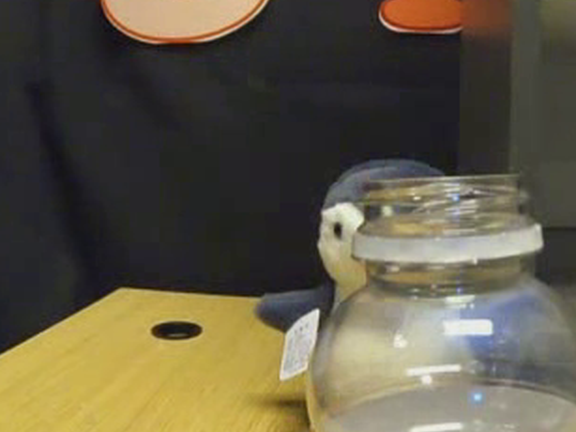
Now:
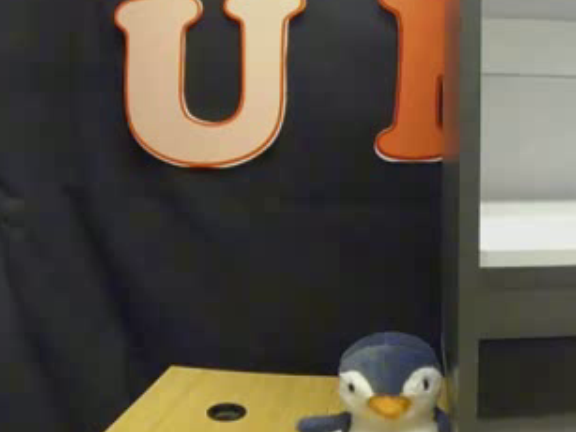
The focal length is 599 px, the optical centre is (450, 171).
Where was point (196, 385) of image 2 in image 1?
[144, 305]
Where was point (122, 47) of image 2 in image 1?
out of view
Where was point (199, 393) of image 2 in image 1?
[147, 312]
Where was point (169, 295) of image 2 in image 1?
[126, 198]
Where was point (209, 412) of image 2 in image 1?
[154, 330]
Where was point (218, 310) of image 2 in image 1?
[181, 222]
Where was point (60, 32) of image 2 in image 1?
out of view
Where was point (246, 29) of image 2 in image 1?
out of view
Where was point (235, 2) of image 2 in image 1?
out of view
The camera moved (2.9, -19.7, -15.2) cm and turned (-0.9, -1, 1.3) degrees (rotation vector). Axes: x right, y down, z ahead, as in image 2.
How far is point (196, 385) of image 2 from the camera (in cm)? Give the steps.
Match in image 1: (144, 305)
Lens distortion: too large to triangulate
Depth ≈ 86.8 cm
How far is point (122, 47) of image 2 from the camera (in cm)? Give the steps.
Match in image 1: out of view, so can't triangulate
Depth ≈ 92.4 cm
